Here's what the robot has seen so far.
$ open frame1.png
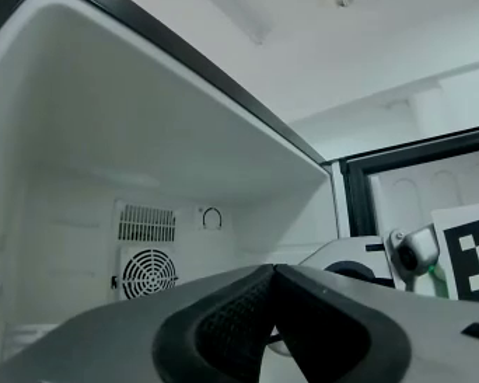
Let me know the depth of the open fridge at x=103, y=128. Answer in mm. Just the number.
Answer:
167
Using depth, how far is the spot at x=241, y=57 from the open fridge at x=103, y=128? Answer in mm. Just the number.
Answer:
3094
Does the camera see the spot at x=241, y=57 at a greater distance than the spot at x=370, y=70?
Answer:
yes
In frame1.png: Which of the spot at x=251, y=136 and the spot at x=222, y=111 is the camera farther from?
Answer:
spot at x=251, y=136
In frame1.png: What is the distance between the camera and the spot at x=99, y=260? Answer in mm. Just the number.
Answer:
267
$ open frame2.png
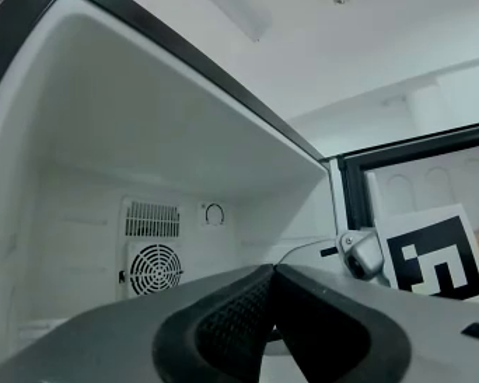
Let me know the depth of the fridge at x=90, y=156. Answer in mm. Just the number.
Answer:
222
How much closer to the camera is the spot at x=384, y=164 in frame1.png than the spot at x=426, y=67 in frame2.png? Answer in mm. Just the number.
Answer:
877
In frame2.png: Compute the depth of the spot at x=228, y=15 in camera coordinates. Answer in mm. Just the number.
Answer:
2065
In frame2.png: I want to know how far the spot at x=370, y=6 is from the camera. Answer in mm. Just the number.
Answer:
1461
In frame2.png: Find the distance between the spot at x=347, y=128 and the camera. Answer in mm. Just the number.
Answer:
2678
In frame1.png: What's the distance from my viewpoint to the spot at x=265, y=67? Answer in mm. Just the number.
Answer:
2338
